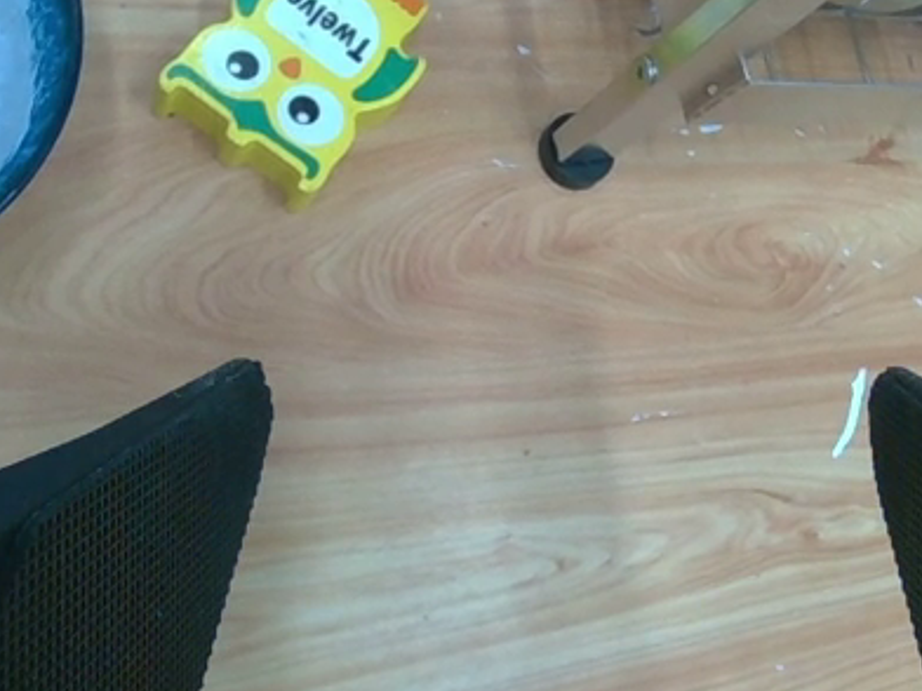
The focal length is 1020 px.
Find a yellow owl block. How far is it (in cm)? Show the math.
Pixel: (297, 74)
Endpoints: (234, 9), (379, 121)
Span in pixels = √((379 - 234)² + (121 - 9)²) = 183 px
True span ≈ 4.7 cm
Distance = focal length · true span / span in pixels = 1020 · 4.7 / 183 = 26.2 cm
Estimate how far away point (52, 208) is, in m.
0.249
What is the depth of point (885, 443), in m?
0.145
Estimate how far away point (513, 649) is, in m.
0.270
